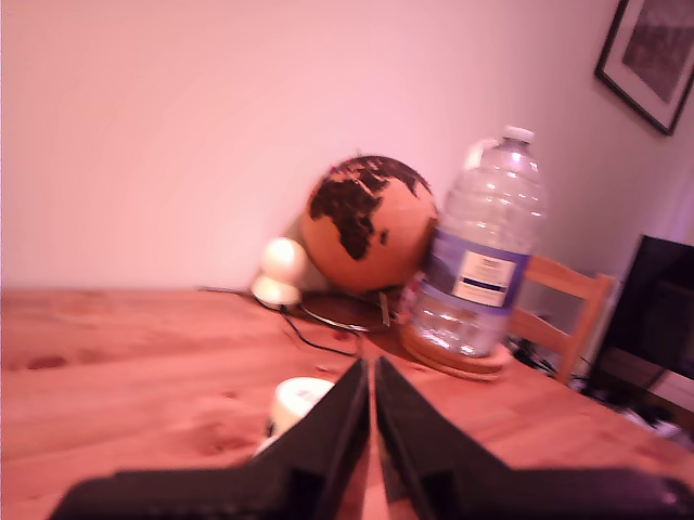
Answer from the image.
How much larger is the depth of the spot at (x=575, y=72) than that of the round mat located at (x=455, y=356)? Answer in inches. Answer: It's 24.3 inches farther away.
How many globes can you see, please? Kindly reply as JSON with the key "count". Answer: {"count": 1}
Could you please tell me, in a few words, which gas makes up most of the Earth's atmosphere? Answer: Nitrogen gas
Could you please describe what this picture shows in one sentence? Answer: A wooden table holds a globe with dark continents, a large clear plastic bottle with a blue and white label, and a couple of small white objects, with a chair and a framed picture behind and dark gripper fingers in the foreground.
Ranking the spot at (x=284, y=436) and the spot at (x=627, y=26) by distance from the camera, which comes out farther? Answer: Farther: the spot at (x=627, y=26)
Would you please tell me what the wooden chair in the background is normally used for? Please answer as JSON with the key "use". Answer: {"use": "sitting on"}
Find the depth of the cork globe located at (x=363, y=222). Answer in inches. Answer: It's about 30.2 inches away.
